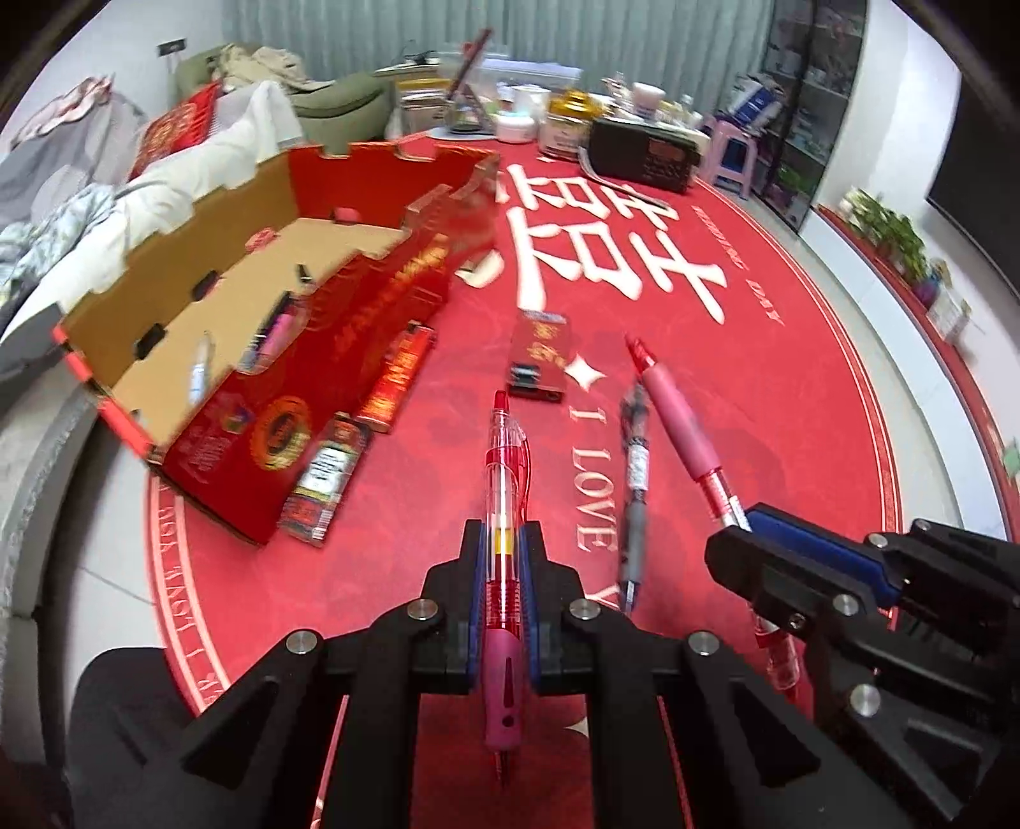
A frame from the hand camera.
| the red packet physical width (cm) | 3.6 |
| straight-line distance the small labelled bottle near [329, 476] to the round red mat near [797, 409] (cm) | 31.5 |
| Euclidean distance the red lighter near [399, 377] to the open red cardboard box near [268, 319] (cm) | 12.1 |
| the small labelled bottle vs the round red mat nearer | small labelled bottle |
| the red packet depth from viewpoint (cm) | 22.3 |
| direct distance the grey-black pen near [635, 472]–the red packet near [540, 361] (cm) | 8.3 |
